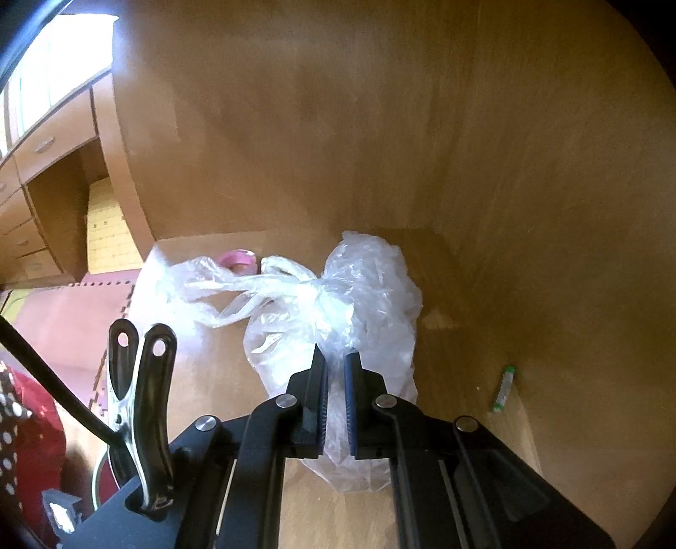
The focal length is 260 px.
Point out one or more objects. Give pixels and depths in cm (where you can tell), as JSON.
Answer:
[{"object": "wooden shelf", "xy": [456, 351], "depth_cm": 20.0}, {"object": "clear plastic bag", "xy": [338, 321]}]

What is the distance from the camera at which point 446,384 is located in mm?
179

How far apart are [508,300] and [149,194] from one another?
393 millimetres

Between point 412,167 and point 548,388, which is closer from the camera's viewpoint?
point 548,388

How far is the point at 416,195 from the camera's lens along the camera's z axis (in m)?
0.27

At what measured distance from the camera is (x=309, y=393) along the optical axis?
0.288 ft

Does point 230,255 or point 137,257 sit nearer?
point 230,255

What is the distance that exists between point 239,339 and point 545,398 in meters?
0.25

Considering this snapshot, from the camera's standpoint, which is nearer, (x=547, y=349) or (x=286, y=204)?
(x=547, y=349)

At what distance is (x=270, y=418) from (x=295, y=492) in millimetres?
102

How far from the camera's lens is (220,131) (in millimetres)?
203

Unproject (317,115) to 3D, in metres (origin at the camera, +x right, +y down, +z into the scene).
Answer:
(-0.020, -0.157, 0.205)

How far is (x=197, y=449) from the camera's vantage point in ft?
0.19

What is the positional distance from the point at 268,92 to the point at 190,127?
3.39 inches

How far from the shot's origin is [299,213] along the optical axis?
0.28 m

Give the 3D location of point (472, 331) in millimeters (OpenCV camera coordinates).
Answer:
(122, 43, 212)

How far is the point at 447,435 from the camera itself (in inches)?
2.59

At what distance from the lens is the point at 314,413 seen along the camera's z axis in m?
0.08
